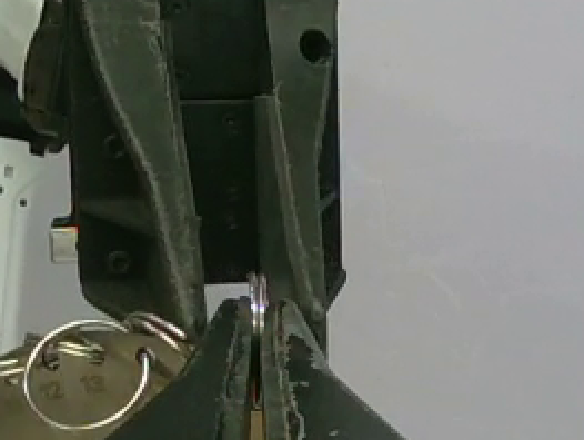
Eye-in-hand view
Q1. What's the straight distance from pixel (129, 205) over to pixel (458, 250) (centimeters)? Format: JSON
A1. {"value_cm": 62.8}

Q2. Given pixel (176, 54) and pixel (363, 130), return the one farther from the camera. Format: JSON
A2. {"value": "pixel (363, 130)"}

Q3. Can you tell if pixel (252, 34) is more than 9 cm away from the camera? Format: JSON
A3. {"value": true}

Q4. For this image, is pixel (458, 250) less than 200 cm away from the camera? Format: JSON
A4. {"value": true}

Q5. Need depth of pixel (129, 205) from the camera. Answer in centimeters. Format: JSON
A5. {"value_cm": 21.8}

